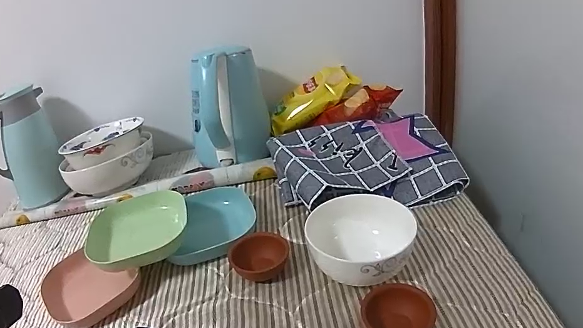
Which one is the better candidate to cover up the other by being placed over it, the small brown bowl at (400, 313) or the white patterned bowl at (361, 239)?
the white patterned bowl
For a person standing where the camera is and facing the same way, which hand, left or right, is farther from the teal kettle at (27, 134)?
right
